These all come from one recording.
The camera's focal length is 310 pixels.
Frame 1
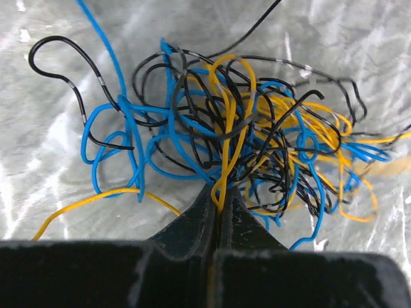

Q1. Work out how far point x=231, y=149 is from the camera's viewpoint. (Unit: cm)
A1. 14.2cm.

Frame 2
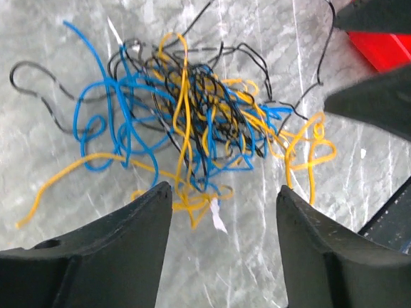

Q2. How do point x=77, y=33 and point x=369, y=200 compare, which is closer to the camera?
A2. Point x=77, y=33.

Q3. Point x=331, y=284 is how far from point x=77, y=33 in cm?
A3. 19.3cm.

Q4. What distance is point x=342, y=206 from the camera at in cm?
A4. 30.1cm.

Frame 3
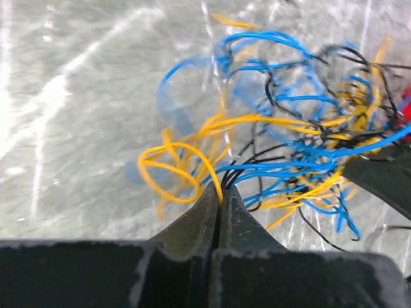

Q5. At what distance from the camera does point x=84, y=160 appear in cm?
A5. 21.3cm.

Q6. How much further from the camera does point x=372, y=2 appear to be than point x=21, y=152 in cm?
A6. 10.1cm.

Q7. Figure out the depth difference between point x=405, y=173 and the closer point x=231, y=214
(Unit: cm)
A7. 6.5cm.

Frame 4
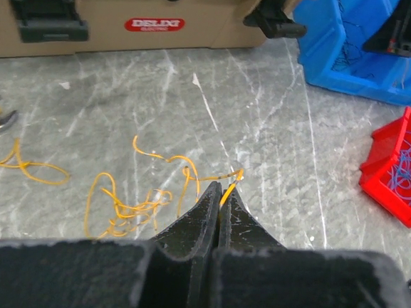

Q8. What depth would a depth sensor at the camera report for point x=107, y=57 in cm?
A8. 43.6cm.

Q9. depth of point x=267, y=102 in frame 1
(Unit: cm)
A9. 15.0cm.

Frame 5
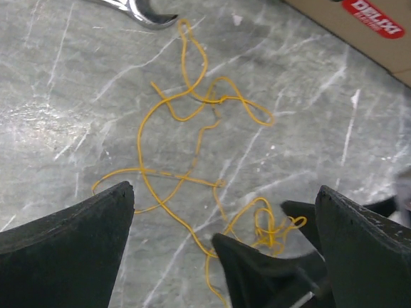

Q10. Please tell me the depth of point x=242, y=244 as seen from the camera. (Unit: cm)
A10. 24.1cm.

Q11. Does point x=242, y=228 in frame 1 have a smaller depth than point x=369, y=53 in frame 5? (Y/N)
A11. Y.

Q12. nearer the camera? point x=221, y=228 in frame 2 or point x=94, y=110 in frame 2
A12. Point x=94, y=110 in frame 2.

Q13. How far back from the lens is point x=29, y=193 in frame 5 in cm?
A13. 24.9cm.

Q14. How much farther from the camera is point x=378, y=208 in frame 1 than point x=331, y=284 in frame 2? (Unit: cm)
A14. 15.2cm.

